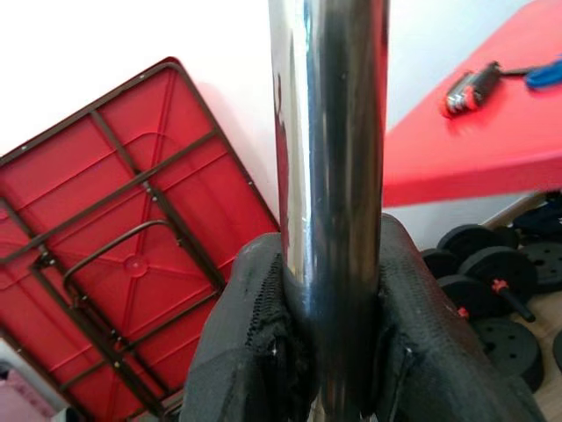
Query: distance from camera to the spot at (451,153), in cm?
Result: 33.8 cm.
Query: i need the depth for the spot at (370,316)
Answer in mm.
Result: 64 mm.
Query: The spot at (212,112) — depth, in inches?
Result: 41.7 in.
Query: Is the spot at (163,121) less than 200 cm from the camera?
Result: Yes.
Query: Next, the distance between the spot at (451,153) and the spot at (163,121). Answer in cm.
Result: 84.2 cm.
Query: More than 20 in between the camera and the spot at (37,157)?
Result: Yes.
